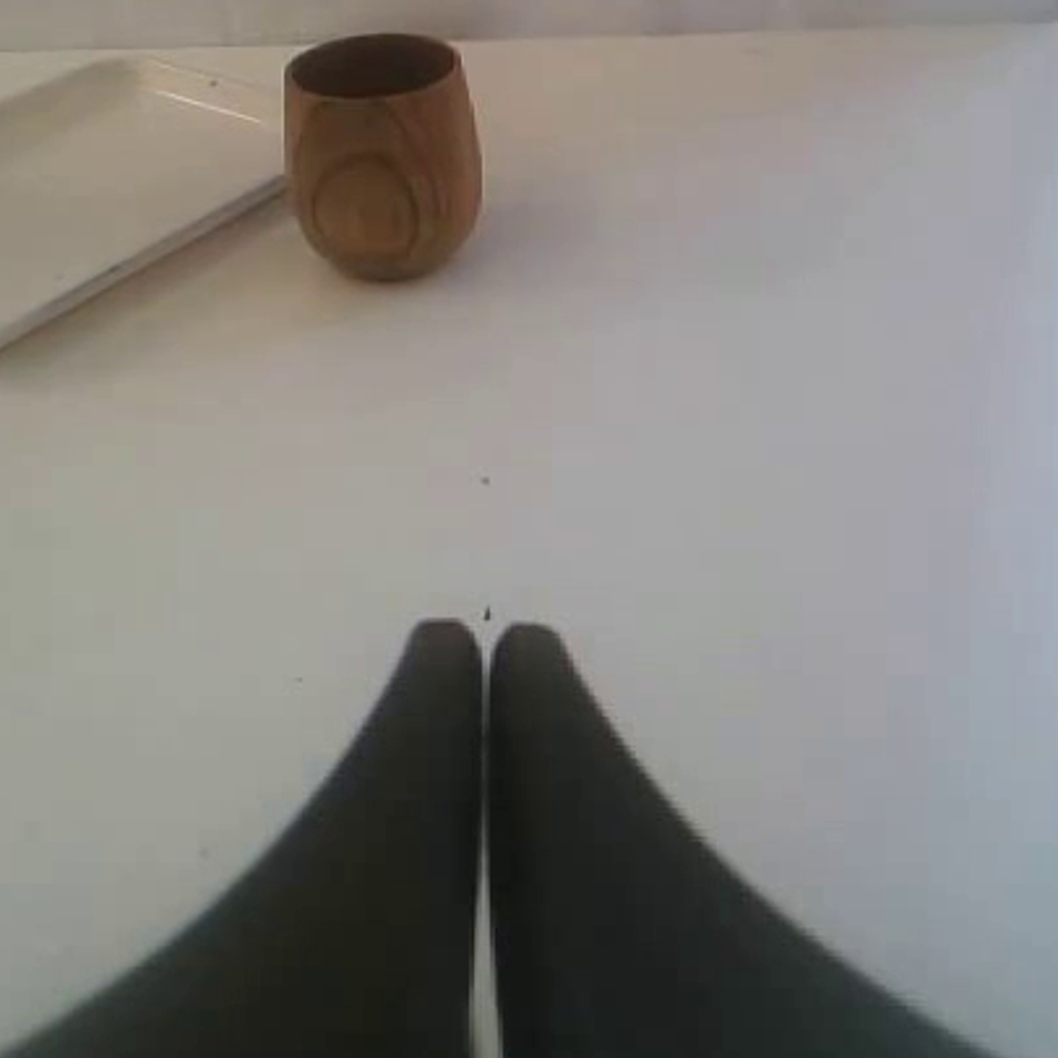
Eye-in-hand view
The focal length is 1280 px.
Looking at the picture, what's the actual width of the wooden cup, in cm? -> 6.9
